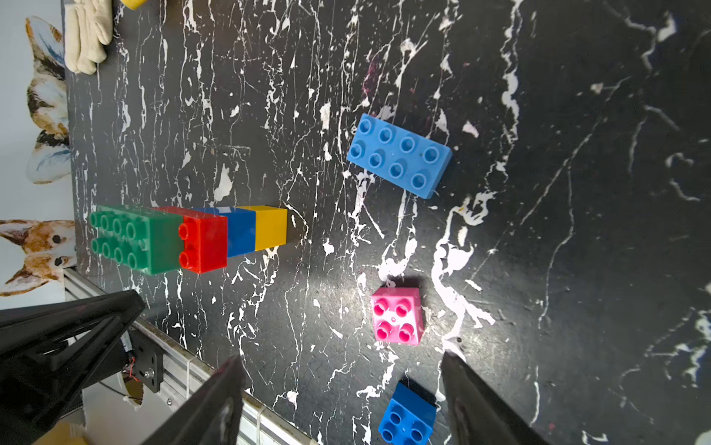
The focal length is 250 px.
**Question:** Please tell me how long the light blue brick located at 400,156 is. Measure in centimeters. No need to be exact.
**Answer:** 7 cm

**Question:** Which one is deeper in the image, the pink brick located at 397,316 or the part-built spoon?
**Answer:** the pink brick

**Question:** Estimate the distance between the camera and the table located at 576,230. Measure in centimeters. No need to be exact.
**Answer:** 14 cm

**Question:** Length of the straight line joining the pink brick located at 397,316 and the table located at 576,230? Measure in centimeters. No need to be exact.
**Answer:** 11 cm

